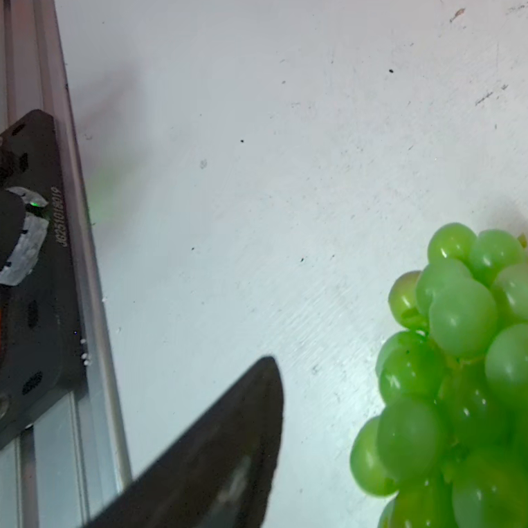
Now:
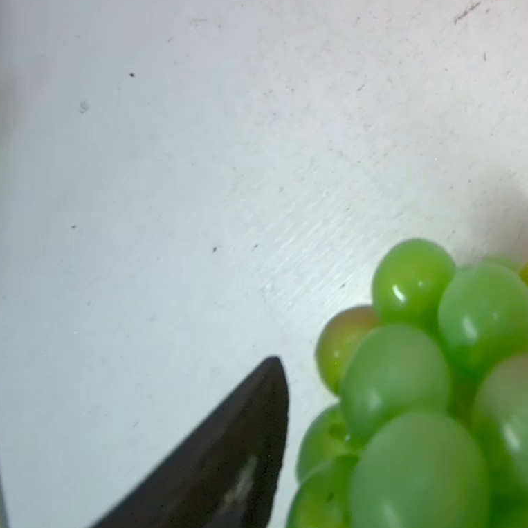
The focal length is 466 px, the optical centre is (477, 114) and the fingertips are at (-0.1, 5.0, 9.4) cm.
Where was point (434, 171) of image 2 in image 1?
[461, 201]
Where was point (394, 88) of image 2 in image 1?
[433, 147]
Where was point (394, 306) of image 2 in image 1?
[442, 257]
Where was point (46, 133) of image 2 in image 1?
[174, 183]
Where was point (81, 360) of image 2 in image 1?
[195, 345]
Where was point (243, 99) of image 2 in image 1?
[325, 157]
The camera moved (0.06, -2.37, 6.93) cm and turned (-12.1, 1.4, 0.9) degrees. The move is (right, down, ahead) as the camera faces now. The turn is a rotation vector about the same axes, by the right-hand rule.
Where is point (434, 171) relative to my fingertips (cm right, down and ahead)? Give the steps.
Match in image 1: (461, 201)
Lens distortion: small
Without the rotation = (461, 201) rotated by (12.1, -1.4, -0.9) degrees = (450, 102)
Disparity in y = 102 - 171 = -69 px
Pixels from centre = 102 - 114 = -12 px
Depth = (focal length * move down - pixels from centre * move ahead) / disparity = (466 * (-2.37) - (-12) * 6.93) / (-69) = (-1104.42 - (-83.16)) / (-69) = -1021.26 / (-69) = 14.8 cm
Right of the camera = (x - centre x) * depth / focal length = (434 - 477) * 14.8 / 466 = -1.4 cm
Down from the camera = (y - centre y) * depth / focal length = (171 - 114) * 14.8 / 466 = 1.8 cm
From the fingertips = (right, down, depth) - fingertips = (-1.4, 1.8, 14.8) - (-0.1, 5.0, 9.4) = (-1.3, -3.2, 5.4) cm
Between the fingers? no
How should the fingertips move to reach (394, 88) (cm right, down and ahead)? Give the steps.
Match in image 1: (433, 147)
Lens distortion: small, but non-square pixels can throw off triangulation
Depth by eye ~ 15.3 cm
Right of the camera = (x - centre x) * depth / focal length = (394 - 477) * 15.3 / 466 = -2.7 cm
Down from the camera = (y - centre y) * depth / focal length = (88 - 114) * 15.3 / 466 = -0.9 cm
From the fingertips = (right, down, depth) - fingertips = (-2.7, -0.9, 15.3) - (-0.1, 5.0, 9.4) = (-2.6, -5.9, 5.9) cm
Between the fingers? no
